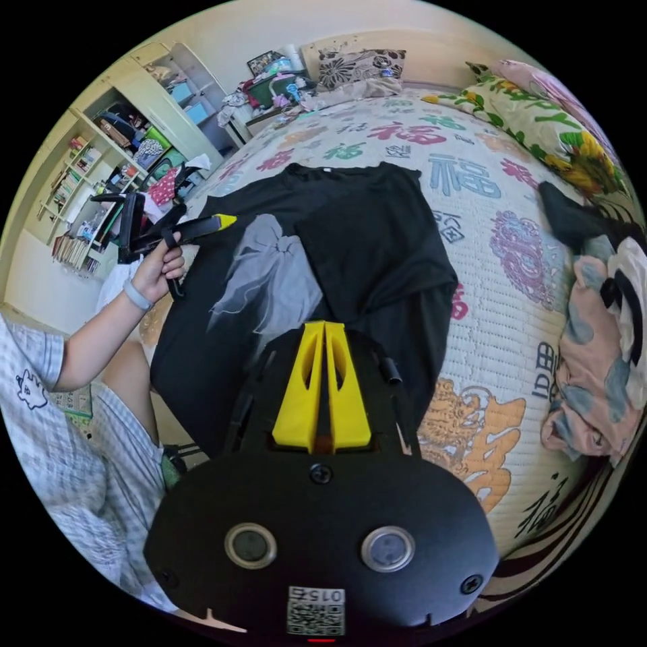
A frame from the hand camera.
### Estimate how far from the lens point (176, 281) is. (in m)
0.269 m

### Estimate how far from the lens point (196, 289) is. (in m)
0.304 m

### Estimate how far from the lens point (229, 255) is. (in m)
0.299 m

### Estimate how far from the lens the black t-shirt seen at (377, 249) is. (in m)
0.205 m

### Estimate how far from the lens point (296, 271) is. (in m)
0.238 m

